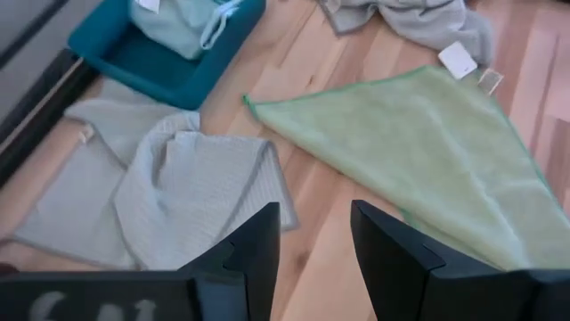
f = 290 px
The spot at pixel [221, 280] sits 44 millimetres from the camera.
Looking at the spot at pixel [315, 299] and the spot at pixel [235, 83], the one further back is the spot at pixel [235, 83].
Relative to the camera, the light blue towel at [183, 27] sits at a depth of 441 millimetres.
